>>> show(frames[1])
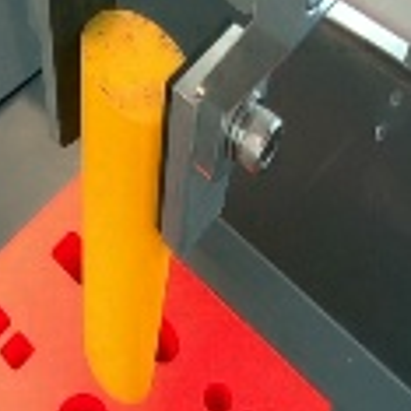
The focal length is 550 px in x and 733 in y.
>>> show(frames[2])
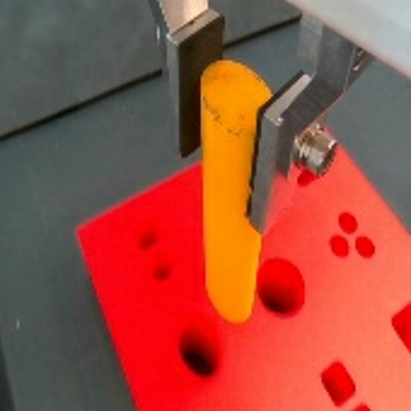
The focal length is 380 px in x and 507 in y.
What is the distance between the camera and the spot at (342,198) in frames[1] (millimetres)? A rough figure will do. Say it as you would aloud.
Four hundred twenty-three millimetres.
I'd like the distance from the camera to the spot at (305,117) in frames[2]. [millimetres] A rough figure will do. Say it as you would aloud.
One hundred eleven millimetres.
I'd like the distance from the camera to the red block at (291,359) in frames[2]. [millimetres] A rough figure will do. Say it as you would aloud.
Two hundred forty-six millimetres.
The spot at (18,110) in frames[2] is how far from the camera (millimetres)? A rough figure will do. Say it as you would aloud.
Three hundred ninety-nine millimetres.
